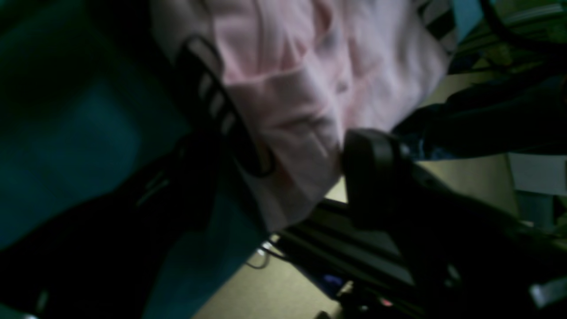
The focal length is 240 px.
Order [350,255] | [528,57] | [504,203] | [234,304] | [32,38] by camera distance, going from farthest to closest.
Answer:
[504,203] → [234,304] → [528,57] → [350,255] → [32,38]

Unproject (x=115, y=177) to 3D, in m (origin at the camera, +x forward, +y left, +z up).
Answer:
(0.114, 0.083, -0.007)

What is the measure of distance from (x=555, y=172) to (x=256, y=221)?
10.466ft

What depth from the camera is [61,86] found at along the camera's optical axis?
102 millimetres

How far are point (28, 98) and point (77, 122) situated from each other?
1.8 centimetres

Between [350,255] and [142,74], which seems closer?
[142,74]

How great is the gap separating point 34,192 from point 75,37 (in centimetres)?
6.9

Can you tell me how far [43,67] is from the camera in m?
0.099

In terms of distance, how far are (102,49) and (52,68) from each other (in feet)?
0.069

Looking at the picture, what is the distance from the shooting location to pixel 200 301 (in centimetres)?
14.0

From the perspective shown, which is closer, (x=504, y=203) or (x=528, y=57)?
(x=528, y=57)

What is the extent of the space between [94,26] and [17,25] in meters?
0.026

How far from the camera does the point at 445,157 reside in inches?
35.15

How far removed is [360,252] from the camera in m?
0.238

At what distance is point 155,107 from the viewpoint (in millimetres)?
121

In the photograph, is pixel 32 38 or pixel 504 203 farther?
pixel 504 203

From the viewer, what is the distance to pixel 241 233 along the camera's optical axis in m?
0.150

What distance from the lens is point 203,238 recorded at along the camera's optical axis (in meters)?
0.138

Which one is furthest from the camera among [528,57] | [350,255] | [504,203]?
[504,203]

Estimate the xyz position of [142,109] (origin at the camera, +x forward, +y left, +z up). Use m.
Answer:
(0.118, 0.072, 0.026)

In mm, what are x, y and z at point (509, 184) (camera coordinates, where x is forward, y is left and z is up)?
(2505, -2330, -237)

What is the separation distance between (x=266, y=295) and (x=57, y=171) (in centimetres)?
107.9

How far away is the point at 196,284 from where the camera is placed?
13.8 centimetres
